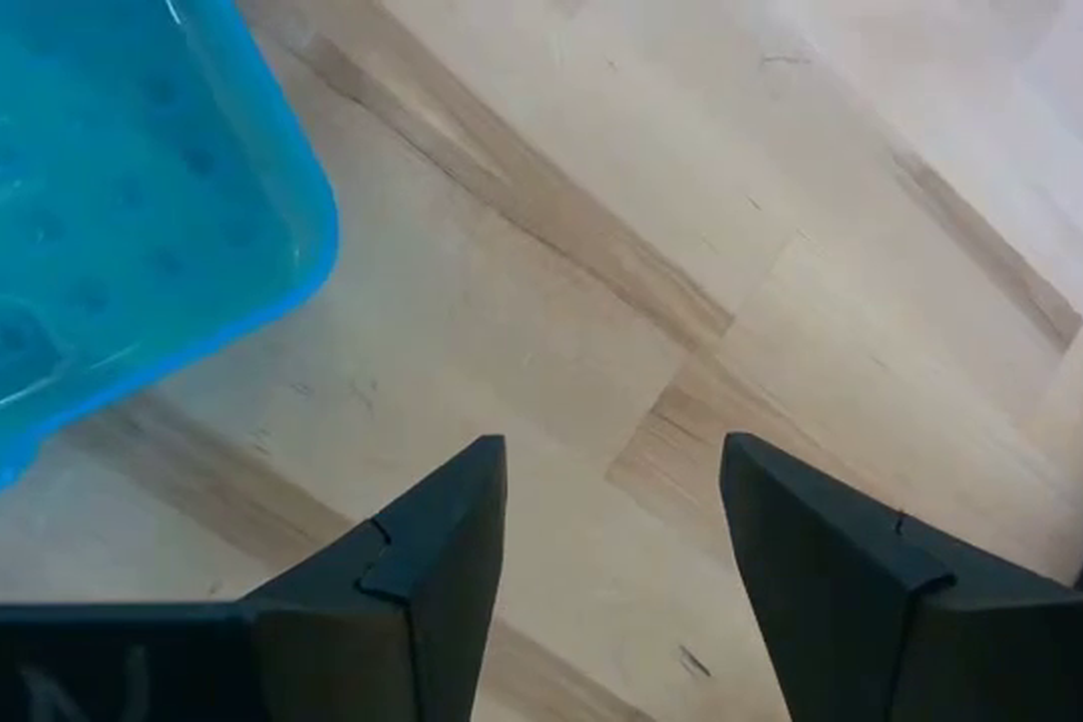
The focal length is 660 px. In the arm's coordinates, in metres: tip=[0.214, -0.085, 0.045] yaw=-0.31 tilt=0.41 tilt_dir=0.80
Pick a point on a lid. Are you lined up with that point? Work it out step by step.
Lid: at (91, 221)
Going straight down, the gripper lands at: (564, 435)
Offset right in the picture ≈ -0.107 m
Offset up in the picture ≈ 0.049 m
Picture right, in the arm's axes = (cos(yaw), sin(yaw)) = (cos(-0.31), sin(-0.31)) = (0.952, -0.305)
Picture up, in the arm's axes = (-sin(yaw), cos(yaw)) = (0.305, 0.952)
Move = offset right × picture right + offset up × picture up = -0.107 × (0.952, -0.305) + 0.049 × (0.305, 0.952) = (-0.087, 0.079) m
Goal = tip + move = (0.214, -0.085) + (-0.087, 0.079) = (0.127, -0.006) m
Distance to move = √((-0.087)² + 0.079²) = 0.118 m
Lined up (within 0.02 m)? 0.118 ≥ 0.02, so no
